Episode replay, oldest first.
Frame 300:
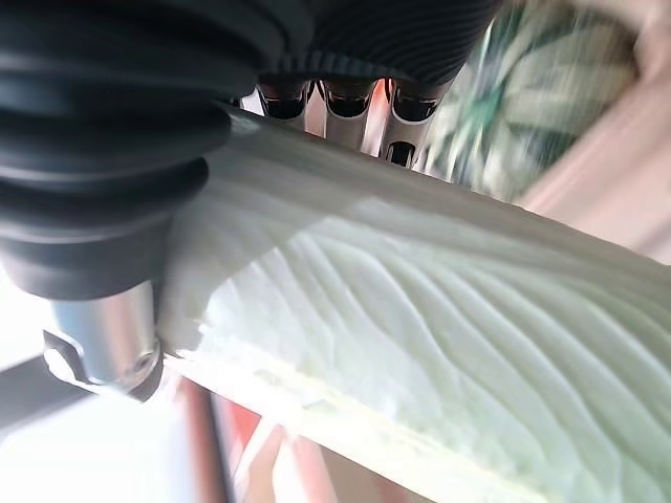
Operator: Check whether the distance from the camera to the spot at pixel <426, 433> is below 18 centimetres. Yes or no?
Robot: Yes
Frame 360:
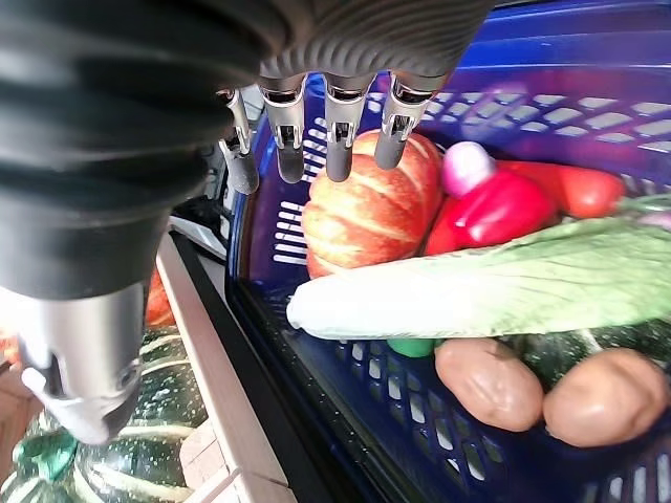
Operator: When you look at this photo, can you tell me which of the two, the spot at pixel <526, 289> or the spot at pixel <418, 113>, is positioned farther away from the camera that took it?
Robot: the spot at pixel <526, 289>
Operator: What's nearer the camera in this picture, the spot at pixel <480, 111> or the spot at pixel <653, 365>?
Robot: Closer: the spot at pixel <653, 365>
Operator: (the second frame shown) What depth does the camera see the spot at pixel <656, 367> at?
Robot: About 22.3 centimetres from the camera.
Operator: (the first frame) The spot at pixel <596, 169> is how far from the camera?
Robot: 33.6 centimetres or so.
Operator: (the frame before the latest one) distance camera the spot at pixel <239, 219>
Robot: It's roughly 9.4 centimetres from the lens.
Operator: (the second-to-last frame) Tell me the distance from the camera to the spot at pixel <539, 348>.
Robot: 8.6 centimetres, roughly.
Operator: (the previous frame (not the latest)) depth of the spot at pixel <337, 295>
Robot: The spot at pixel <337, 295> sits about 9.0 centimetres away.
